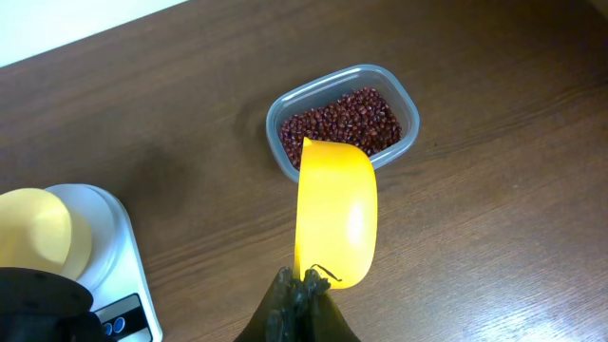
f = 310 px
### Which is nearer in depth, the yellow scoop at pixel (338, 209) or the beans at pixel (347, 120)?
the yellow scoop

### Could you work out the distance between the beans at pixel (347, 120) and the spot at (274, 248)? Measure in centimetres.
17.7 centimetres

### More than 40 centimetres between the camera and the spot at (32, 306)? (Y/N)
N

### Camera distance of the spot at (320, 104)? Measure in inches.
14.9 inches

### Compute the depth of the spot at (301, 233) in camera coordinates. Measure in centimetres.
9.6 centimetres

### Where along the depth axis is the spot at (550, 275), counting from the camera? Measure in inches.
13.4 inches

